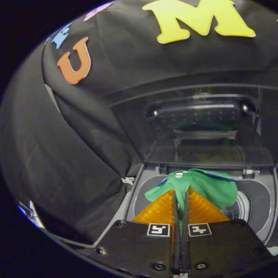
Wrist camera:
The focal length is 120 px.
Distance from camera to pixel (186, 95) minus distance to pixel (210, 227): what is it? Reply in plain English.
It's 122 millimetres deeper.
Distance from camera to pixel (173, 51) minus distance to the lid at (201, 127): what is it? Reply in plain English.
It's 137 millimetres deeper.
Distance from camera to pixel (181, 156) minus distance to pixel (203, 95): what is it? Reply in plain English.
It's 122 millimetres deeper.
